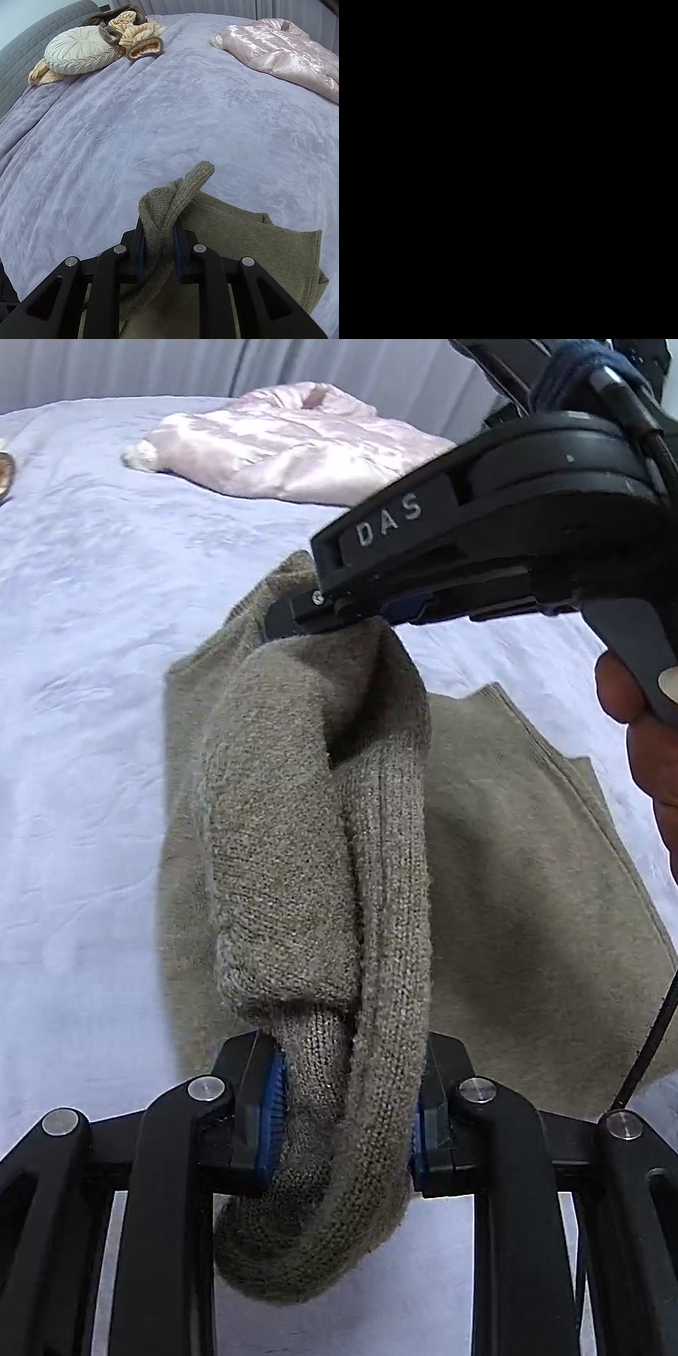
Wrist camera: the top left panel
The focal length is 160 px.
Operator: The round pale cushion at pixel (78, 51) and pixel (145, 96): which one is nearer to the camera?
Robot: pixel (145, 96)
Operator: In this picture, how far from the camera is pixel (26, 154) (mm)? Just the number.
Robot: 364
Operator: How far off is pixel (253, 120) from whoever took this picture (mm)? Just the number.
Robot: 249
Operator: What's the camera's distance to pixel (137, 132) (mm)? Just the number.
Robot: 294
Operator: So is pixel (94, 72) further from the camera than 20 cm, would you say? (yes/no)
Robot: Yes.
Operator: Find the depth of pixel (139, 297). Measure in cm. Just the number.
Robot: 8.9
